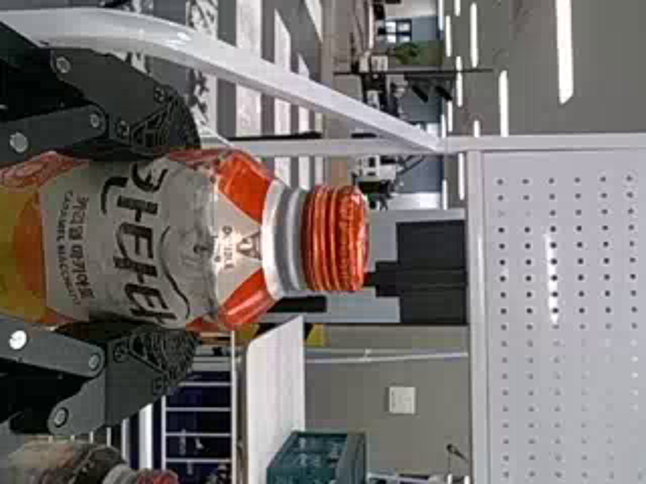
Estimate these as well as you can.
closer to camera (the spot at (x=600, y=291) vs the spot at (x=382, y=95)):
The spot at (x=600, y=291).
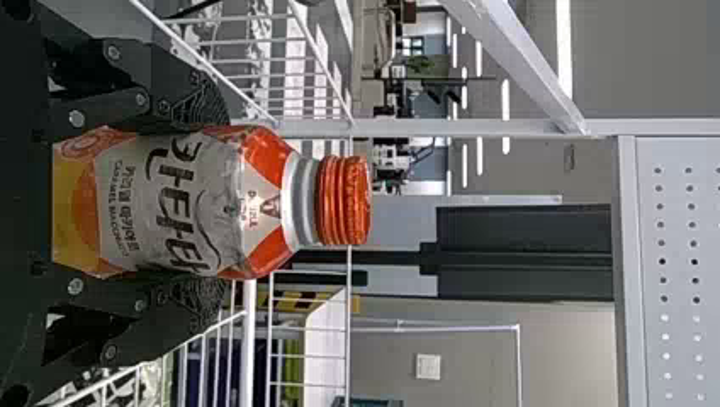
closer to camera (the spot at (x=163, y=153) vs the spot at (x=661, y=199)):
The spot at (x=163, y=153).
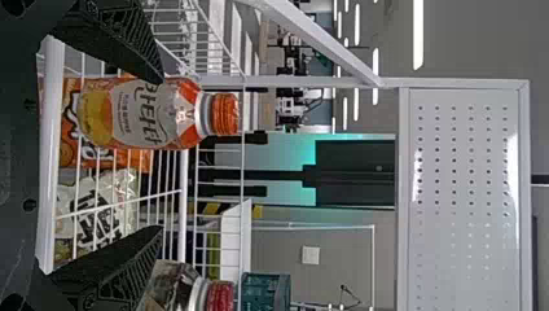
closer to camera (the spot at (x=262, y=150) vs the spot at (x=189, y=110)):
The spot at (x=189, y=110).
